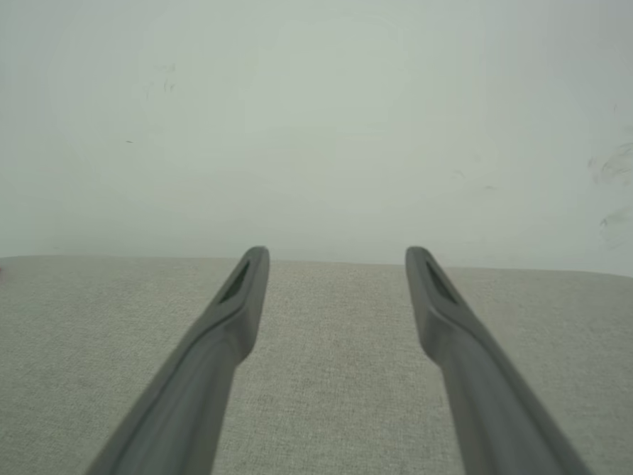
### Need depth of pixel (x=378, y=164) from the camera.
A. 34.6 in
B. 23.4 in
B

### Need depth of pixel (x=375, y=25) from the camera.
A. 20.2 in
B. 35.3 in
A

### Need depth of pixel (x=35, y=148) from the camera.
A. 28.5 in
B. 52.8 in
A

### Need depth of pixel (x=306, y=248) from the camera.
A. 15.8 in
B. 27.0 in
B

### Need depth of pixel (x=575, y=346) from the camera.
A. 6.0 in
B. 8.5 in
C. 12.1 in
C

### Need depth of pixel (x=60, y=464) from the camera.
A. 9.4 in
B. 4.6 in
A

